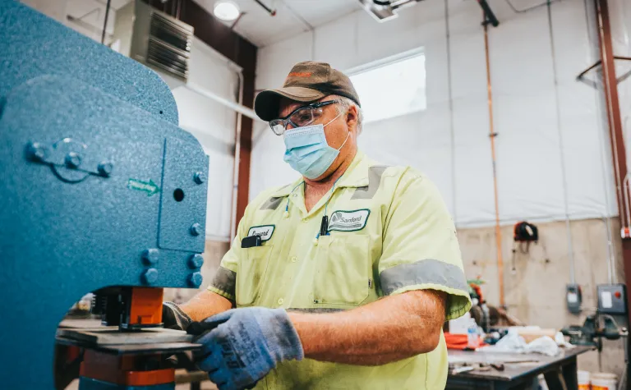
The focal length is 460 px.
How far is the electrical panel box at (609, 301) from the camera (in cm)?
380.3
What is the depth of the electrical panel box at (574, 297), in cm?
396.1
